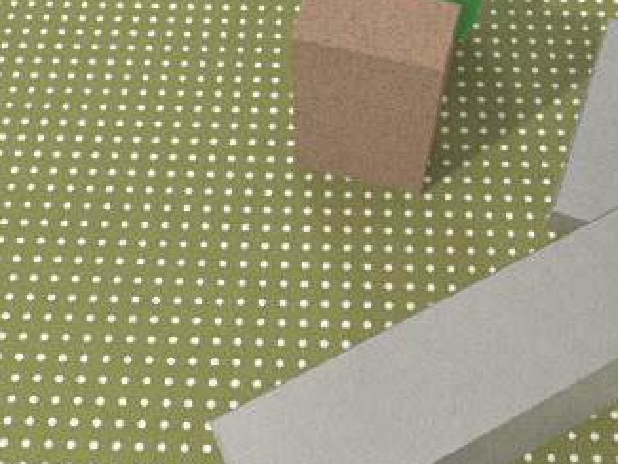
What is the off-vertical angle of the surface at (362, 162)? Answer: 0 degrees.
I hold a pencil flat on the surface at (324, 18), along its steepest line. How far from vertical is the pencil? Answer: 90 degrees.
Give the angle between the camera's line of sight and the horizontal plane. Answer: 62 degrees.
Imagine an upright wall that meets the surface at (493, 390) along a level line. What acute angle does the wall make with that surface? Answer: 90 degrees.
